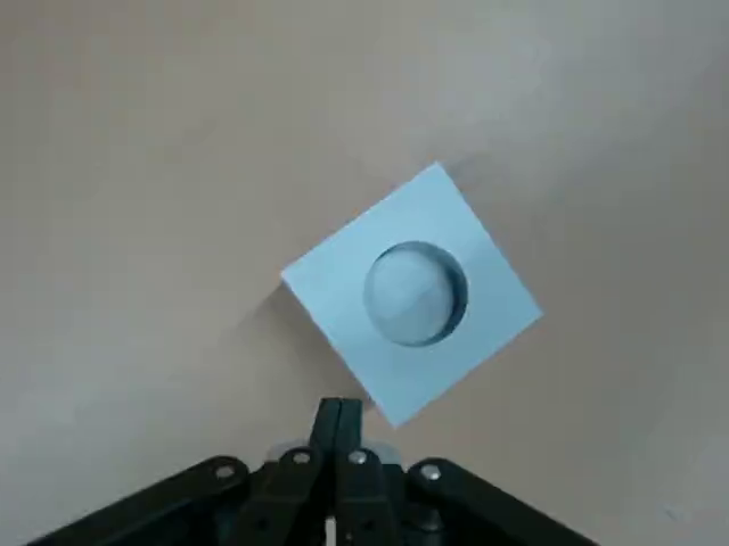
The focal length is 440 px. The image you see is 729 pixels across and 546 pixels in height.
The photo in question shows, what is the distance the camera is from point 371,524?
0.08 meters

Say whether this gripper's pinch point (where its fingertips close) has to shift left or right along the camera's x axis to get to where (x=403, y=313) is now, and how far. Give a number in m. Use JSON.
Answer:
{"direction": "right", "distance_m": 0.027}

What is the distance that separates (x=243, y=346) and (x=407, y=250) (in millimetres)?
126

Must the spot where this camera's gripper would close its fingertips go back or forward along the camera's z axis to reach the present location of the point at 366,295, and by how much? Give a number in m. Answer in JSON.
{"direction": "forward", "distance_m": 0.053}

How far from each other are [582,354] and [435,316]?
5.59 inches

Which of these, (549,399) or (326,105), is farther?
(549,399)

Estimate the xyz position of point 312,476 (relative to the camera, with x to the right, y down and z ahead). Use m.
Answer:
(-0.013, 0.046, 0.103)

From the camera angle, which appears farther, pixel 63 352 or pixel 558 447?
pixel 558 447

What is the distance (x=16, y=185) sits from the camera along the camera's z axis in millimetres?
259

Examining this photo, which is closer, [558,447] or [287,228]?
[287,228]

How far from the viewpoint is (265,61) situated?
27.2 cm

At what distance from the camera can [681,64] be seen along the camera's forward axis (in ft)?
0.99

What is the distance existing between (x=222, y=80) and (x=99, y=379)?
19.8cm

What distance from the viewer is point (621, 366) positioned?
30.2 centimetres

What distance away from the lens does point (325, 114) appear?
0.910 feet

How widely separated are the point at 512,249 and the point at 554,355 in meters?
0.08

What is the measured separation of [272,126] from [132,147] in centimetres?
8.5

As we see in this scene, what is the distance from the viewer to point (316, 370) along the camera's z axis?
28.1cm

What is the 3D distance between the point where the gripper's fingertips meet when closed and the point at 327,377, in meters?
0.13

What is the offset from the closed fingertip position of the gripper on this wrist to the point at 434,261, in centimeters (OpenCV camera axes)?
(4.2, -6.0, 6.4)

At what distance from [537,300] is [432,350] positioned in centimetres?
12.3

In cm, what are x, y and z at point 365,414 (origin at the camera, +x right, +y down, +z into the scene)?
(-0.1, 8.7, 28.5)

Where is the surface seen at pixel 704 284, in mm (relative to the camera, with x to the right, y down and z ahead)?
(237, 4, 307)

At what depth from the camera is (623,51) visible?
296mm

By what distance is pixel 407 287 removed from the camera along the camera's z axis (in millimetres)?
218
